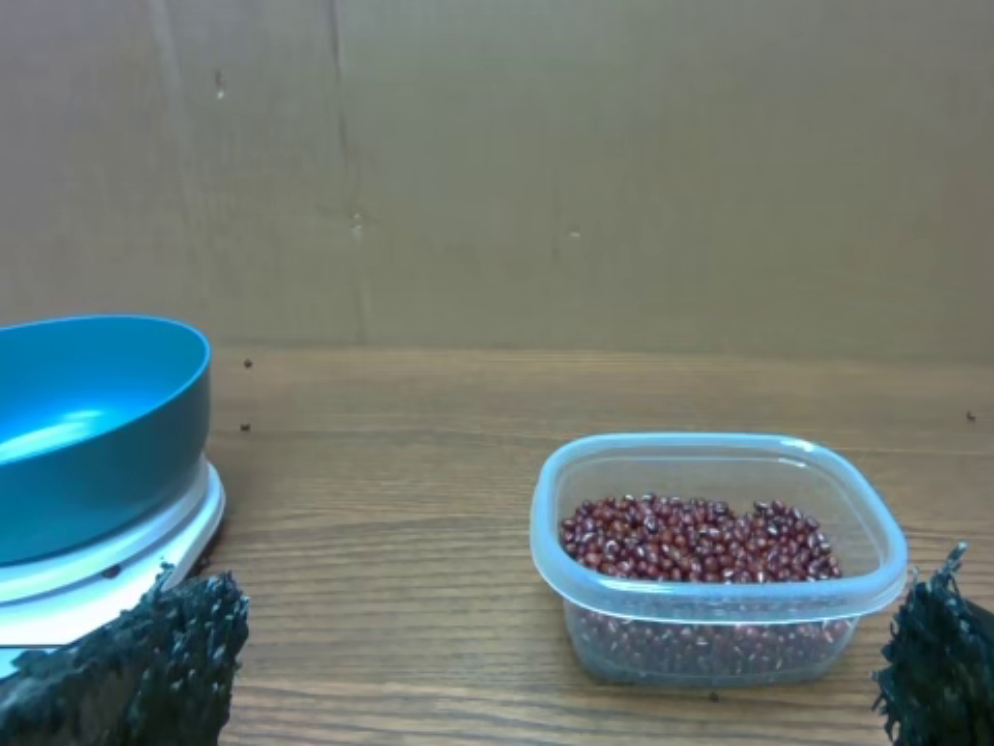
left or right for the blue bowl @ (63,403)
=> Left
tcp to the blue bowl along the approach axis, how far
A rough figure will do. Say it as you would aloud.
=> Twenty-eight centimetres
